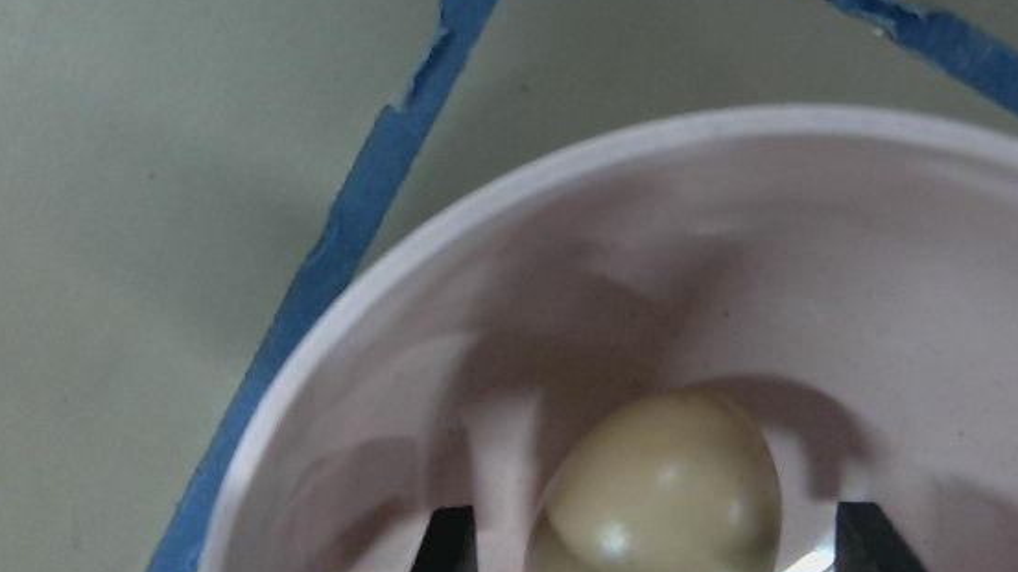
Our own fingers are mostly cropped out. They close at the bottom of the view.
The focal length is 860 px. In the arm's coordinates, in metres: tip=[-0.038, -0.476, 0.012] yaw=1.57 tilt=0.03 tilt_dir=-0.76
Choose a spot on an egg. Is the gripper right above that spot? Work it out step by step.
Egg: at (651, 545)
Going straight down, the gripper lands at: (652, 549)
Offset right in the image ≈ -0.001 m
Offset up in the image ≈ 0.010 m
Image right, in the arm's axes = (cos(yaw), sin(yaw)) = (cos(1.57), sin(1.57)) = (0.001, 1.000)
Image up, in the arm's axes = (-sin(yaw), cos(yaw)) = (-1.000, 0.001)
Move = offset right × image right + offset up × image up = -0.001 × (0.001, 1.000) + 0.010 × (-1.000, 0.001) = (-0.010, -0.001) m
Goal = tip + move = (-0.038, -0.476) + (-0.010, -0.001) = (-0.048, -0.477) m
Length of the move = √((-0.010)² + (-0.001)²) = 0.010 m
Lined up (within 0.02 m)? 0.010 < 0.02, so yes
